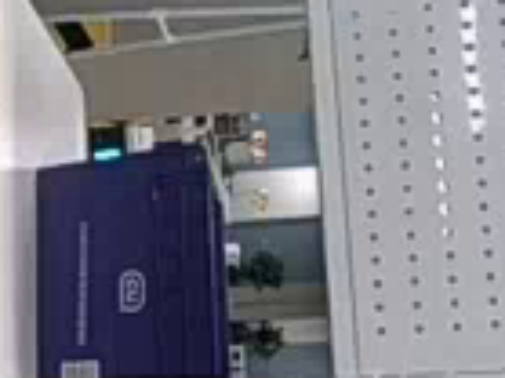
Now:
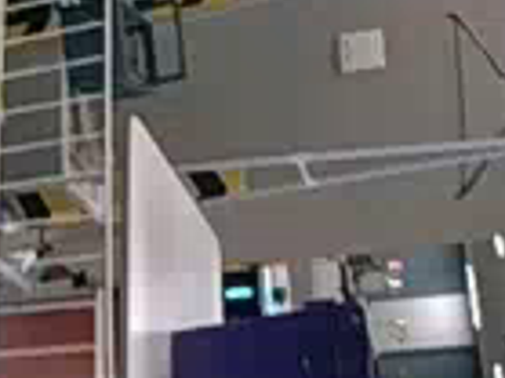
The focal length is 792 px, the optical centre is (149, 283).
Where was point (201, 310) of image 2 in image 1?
[65, 150]
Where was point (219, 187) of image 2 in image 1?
[85, 40]
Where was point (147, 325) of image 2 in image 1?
[14, 162]
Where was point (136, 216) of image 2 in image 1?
[3, 58]
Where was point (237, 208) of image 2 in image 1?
[102, 63]
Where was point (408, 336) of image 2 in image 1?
[268, 205]
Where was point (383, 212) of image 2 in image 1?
[240, 75]
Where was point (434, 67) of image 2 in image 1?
out of view
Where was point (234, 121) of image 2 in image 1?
out of view
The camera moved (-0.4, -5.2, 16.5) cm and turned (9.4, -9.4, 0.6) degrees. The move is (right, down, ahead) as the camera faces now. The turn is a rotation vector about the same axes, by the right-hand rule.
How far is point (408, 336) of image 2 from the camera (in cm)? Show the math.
Match in image 1: (268, 205)
Lens distortion: small
Corrected for the turn = (268, 205) rotated by (-9.4, 9.4, -0.6) degrees = (405, 333)
Shift in x = 405 - 408 = -3 px, too small to triangulate
Depth by eye ≈ 1158.7 cm
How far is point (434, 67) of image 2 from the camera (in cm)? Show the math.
Match in image 1: out of view, so can't triangulate
Depth by eye ≈ 219.1 cm
